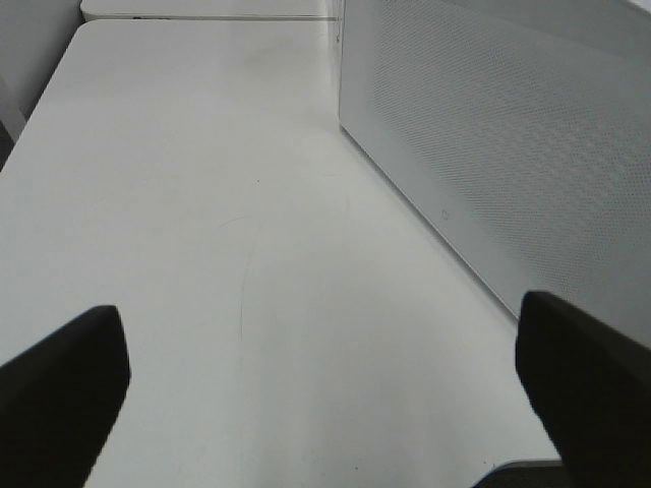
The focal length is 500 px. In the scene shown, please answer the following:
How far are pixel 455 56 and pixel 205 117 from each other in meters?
0.31

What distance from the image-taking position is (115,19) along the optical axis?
2.318 ft

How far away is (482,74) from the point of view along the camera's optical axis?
334 mm

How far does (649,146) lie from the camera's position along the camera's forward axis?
249 mm

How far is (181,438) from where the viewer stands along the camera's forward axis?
1.102 ft

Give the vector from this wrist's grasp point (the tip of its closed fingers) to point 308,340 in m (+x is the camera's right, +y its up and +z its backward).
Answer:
(-0.011, -0.059, -0.265)

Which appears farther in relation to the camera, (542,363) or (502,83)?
(502,83)

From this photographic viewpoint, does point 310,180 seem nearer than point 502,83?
No

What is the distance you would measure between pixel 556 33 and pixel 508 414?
24.8 centimetres

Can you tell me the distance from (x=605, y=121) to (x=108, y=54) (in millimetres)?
590

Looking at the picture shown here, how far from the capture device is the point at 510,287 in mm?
393

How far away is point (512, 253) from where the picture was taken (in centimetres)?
37.3

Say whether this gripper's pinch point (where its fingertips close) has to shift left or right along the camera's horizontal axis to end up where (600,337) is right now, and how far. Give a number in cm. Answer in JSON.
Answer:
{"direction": "right", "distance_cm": 5.2}

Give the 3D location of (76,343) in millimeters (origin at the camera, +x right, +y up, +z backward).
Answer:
(-48, -24, -99)

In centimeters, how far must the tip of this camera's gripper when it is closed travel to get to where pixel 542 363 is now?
4.9

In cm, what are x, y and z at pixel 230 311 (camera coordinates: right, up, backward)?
(-7.4, -7.2, -40.1)

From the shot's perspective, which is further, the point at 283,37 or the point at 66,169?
the point at 283,37

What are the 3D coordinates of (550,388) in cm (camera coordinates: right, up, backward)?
(4.8, -3.6, -10.8)

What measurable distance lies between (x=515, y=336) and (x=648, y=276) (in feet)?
0.44

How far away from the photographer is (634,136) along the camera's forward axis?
254 mm

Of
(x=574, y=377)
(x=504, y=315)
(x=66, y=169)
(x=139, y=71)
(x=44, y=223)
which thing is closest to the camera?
(x=574, y=377)

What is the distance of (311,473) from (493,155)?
0.24 meters

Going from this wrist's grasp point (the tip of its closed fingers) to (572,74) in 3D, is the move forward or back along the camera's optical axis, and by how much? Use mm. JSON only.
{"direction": "forward", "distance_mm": 153}

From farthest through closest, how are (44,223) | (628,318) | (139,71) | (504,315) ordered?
(139,71), (44,223), (504,315), (628,318)

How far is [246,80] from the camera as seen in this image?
61.1cm

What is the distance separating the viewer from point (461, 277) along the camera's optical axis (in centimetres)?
42.6

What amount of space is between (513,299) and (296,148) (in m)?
0.26
